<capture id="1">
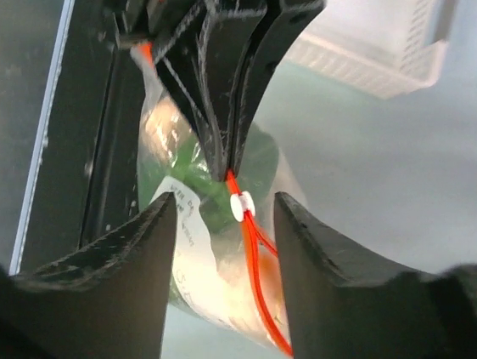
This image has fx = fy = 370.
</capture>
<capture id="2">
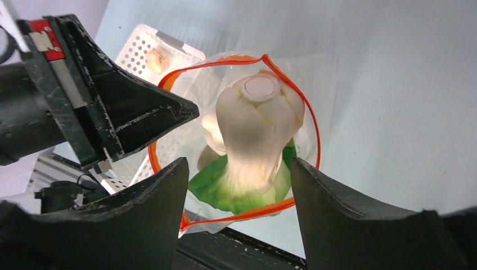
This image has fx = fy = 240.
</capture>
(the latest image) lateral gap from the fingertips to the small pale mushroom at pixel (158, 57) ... 175 mm left
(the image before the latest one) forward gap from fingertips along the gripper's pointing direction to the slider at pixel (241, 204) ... 23 mm
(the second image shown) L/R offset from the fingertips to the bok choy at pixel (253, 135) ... 10 mm right
